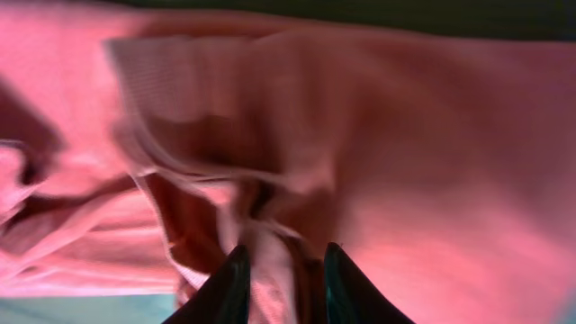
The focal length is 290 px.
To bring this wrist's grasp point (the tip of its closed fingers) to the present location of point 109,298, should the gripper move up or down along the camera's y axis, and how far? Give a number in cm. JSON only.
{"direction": "down", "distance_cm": 4.2}

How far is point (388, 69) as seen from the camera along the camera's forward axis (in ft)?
0.298

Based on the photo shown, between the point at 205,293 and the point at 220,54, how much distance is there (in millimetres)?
70

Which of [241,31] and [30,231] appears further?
[30,231]

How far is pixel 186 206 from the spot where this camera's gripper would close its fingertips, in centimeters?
4.3

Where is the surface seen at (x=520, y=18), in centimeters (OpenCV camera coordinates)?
(7.1, -4.3, 8.7)

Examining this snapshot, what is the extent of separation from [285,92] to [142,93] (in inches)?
1.84

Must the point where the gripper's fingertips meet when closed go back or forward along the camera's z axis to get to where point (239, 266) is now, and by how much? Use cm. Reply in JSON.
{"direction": "back", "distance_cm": 1.7}

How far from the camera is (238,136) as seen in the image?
0.322 feet

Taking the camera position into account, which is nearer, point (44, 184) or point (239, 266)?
point (239, 266)

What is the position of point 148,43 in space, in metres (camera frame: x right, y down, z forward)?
(-0.043, -0.037, 0.091)

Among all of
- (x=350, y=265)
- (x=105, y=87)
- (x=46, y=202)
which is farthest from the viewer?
(x=46, y=202)

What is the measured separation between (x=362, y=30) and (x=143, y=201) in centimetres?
10.1

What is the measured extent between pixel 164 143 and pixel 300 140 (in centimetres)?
4.7

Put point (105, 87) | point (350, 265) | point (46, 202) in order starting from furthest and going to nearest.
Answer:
point (46, 202) > point (105, 87) > point (350, 265)

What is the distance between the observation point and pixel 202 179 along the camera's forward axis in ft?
0.330

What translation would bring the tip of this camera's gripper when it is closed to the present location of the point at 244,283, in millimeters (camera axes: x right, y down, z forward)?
(-11, -1, -14)

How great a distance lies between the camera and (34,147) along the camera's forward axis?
0.105 meters

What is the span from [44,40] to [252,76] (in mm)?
68

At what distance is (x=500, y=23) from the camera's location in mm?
87

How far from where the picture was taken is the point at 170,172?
0.103m

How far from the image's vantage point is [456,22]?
8.8 centimetres

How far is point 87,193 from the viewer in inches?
4.62

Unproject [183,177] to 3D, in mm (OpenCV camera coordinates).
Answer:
(-36, 6, 102)

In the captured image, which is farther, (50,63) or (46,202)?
(46,202)

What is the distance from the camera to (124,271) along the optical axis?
0.418ft
